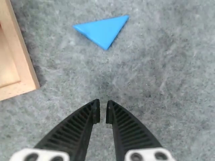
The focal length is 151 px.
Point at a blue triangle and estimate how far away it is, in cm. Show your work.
Pixel: (102, 30)
Opposite edges: (100, 20), (106, 49)
Apparent size = sqrt((106 - 100)^2 + (49 - 20)^2) = 30 px
Physical size: about 2.5 cm
Depth = focal length * physical size / apparent size = 151 * 2.5 / 30 = 12.6 cm
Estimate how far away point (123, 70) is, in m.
0.140
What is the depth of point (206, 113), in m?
0.152
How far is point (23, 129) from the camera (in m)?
0.134
